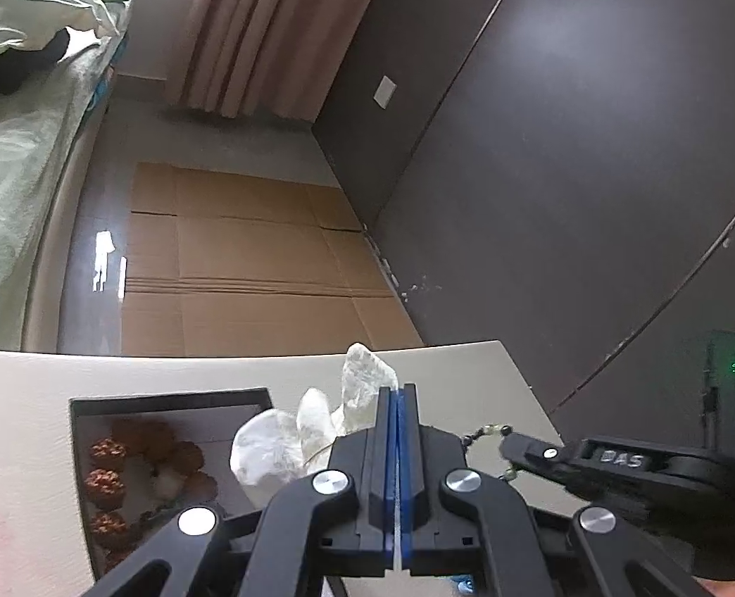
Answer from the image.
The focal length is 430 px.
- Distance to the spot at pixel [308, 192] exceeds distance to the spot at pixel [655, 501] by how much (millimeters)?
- 1228 millimeters
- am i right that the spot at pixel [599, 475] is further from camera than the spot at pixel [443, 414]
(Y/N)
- N
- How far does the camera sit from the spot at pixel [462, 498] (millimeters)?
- 76 millimeters
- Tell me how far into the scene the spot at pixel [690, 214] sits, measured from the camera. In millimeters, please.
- 527 millimeters
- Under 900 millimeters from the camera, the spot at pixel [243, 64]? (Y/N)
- N
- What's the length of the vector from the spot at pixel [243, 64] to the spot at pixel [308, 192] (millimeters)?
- 522 millimeters
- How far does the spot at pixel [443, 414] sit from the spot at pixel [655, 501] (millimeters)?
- 202 millimeters
